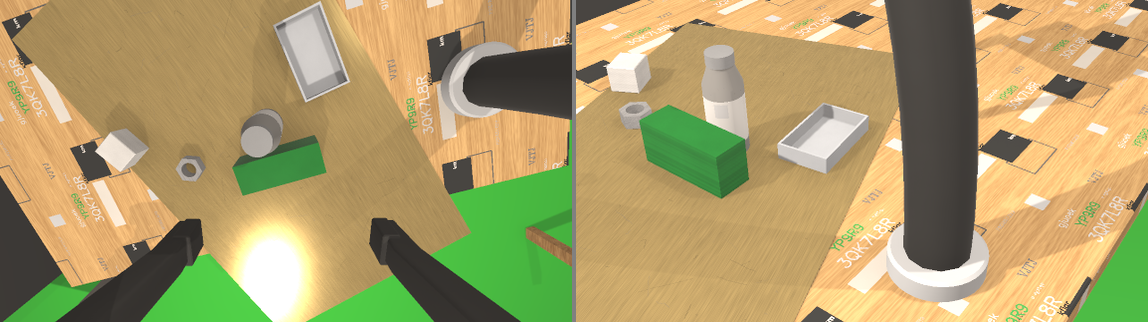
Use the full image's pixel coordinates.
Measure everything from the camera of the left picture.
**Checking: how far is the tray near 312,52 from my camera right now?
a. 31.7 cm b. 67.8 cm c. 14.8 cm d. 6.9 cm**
a

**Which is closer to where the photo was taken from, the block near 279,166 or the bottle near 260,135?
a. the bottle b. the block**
a

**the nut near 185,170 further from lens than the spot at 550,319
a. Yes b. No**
b

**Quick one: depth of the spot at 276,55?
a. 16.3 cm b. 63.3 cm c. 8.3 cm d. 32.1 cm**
d

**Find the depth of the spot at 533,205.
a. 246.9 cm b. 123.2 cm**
b

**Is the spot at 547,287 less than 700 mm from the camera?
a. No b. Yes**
a

